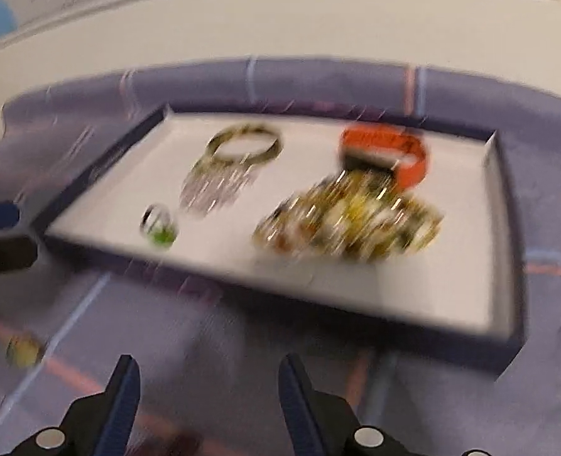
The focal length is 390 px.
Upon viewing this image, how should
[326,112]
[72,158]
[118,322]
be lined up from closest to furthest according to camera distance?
[118,322] → [326,112] → [72,158]

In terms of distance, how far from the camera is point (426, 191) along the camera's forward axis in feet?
0.83

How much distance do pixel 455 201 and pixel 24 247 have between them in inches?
10.25

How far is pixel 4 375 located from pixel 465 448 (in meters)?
0.24

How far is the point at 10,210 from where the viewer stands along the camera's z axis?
0.641 ft

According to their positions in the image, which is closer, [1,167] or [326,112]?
[326,112]

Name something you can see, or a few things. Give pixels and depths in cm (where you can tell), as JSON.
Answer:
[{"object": "dark-rimmed tray", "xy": [509, 252], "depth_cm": 18.4}, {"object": "mottled bangle", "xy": [245, 142]}, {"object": "green ring", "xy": [161, 227]}, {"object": "yellow ring", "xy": [24, 350]}, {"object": "orange watch", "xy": [387, 155]}, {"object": "amber bead bracelet", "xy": [349, 230]}]

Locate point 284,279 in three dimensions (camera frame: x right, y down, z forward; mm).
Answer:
(3, 28, 208)

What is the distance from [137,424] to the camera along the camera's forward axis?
0.15 m

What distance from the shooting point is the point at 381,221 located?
0.22m

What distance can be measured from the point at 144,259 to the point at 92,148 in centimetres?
23.9

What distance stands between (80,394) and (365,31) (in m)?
0.38

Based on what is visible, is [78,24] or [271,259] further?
[78,24]

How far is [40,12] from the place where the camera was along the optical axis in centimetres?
42.1

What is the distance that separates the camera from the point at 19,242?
156mm

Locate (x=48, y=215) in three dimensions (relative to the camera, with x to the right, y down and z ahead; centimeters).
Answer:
(-16.5, -1.2, 24.2)

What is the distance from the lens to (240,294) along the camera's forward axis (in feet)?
0.59

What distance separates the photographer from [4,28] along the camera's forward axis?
0.45m
